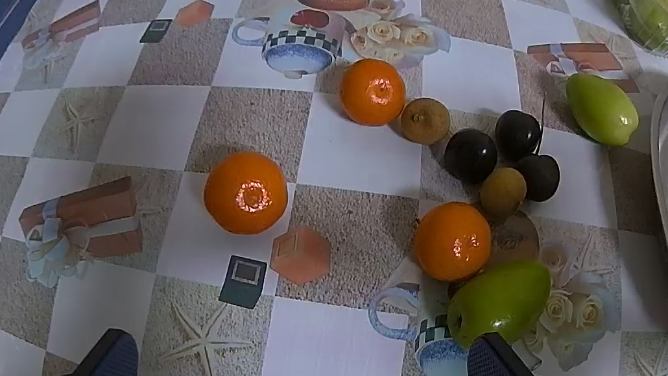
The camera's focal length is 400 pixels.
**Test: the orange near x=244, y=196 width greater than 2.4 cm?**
yes

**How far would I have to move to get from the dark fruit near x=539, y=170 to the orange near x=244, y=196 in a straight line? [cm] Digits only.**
15.4

